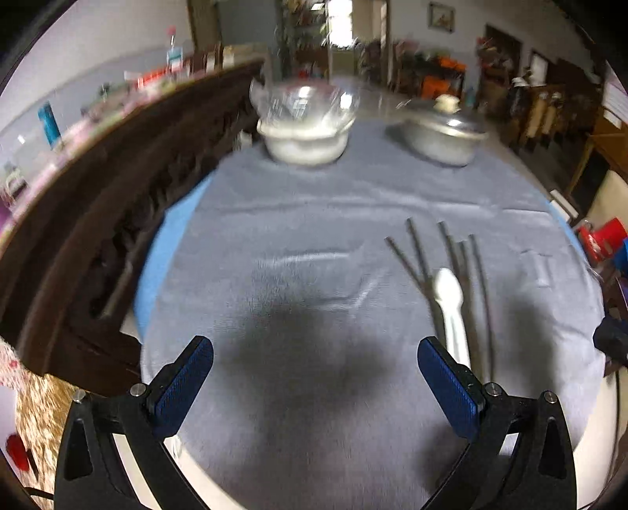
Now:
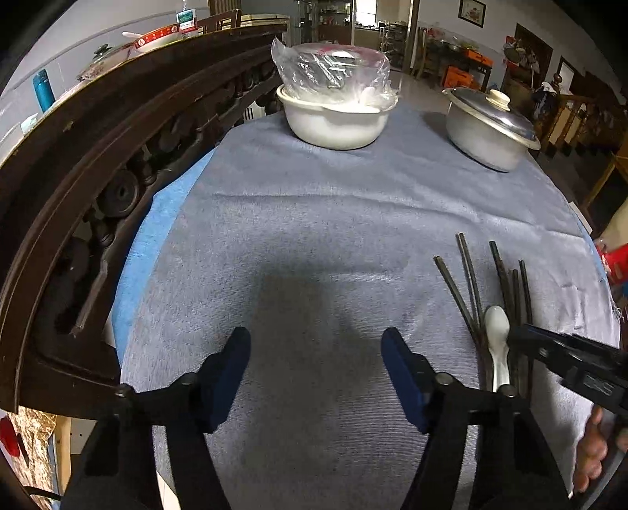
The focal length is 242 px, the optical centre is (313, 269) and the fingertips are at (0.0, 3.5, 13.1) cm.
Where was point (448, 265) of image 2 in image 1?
[399, 242]
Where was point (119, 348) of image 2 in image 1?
[142, 325]
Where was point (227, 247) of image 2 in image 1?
[226, 245]
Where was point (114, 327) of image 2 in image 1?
[137, 311]
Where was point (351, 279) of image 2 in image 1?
[318, 258]
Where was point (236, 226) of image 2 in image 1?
[232, 230]
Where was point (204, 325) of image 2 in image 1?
[212, 299]
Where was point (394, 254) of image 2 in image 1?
[352, 238]
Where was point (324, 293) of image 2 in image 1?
[298, 270]
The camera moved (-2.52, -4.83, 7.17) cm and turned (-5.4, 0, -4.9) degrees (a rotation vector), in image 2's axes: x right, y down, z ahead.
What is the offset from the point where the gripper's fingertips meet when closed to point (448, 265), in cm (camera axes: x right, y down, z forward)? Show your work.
Same point in image 1: (399, 242)
Lens distortion: too large to triangulate
Depth by eye ≈ 22.1 cm
Right of the camera ≈ 13.9 cm
Down from the camera ≈ -0.4 cm
Offset = (right, down, depth) - fingertips = (13.9, -0.4, 22.1) - (0.0, 3.5, 13.1) = (13.9, -3.9, 9.0) cm
Is that point where the fingertips would close? no
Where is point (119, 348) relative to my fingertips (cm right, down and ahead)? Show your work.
Same point in image 1: (142, 325)
Lens distortion: too large to triangulate
Depth by eye ≈ 17.1 cm
Right of the camera ≈ -19.1 cm
Down from the camera ≈ 7.8 cm
Offset = (right, down, depth) - fingertips = (-19.1, 7.8, 17.1) - (0.0, 3.5, 13.1) = (-19.1, 4.3, 4.0) cm
Is that point where the fingertips would close? no
